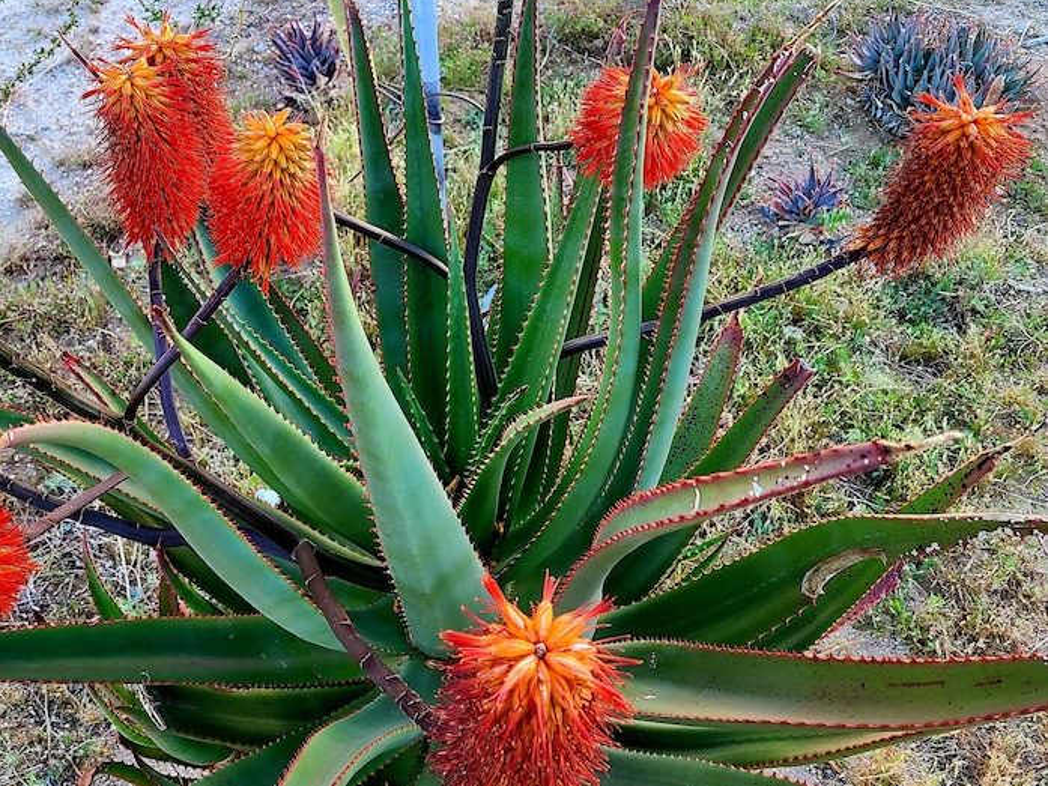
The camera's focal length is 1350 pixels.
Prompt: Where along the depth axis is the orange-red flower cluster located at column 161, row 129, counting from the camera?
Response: 1.1 meters

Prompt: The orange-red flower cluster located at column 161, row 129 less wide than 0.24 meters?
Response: yes

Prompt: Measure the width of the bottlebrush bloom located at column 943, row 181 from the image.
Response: 0.1 meters

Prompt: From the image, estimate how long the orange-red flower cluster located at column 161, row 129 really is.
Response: 0.2 meters

